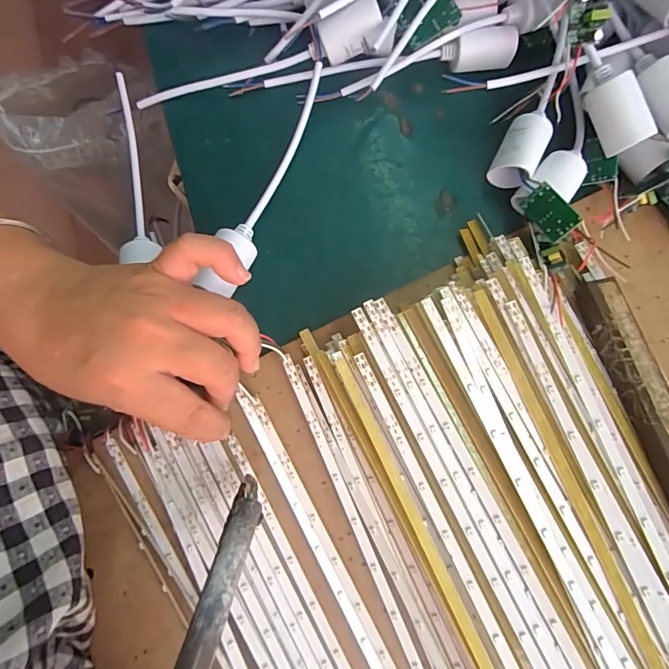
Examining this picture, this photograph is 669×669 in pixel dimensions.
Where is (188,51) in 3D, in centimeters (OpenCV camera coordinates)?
(-12.4, -24.0, 35.2)

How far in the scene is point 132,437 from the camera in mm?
244

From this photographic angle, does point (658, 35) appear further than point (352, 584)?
Yes

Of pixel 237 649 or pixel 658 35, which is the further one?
pixel 658 35

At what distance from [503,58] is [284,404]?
29.5 centimetres

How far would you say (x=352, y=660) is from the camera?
0.727ft

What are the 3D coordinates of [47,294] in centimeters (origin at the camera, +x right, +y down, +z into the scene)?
(-13.9, -1.9, 20.2)

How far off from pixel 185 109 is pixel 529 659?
39.5 cm

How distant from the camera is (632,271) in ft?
0.91

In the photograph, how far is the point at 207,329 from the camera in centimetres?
20.7

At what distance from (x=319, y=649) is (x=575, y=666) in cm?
12.3

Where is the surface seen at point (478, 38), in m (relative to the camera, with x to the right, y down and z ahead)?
(0.103, -0.212, 0.296)

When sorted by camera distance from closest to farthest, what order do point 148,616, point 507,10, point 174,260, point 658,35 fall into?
point 174,260
point 148,616
point 658,35
point 507,10

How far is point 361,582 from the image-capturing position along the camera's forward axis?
0.23 metres

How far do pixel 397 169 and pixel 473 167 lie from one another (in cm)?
5.5

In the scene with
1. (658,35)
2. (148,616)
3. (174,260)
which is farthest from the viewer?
(658,35)

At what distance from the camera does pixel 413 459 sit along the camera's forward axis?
22.3 cm

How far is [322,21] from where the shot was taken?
28.0 centimetres

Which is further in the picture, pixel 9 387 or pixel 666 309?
pixel 666 309

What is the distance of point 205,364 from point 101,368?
0.04 metres

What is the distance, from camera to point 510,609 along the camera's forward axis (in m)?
0.20

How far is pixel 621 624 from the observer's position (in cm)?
19.8

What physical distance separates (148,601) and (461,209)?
12.01 inches
